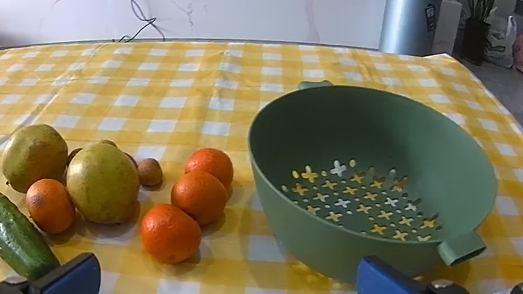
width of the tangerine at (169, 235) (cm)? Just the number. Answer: 4.6
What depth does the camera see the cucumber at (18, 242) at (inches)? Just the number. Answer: 10.3
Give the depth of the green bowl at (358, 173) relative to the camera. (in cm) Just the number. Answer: 38.3
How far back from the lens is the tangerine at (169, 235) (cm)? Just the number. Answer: 27.9
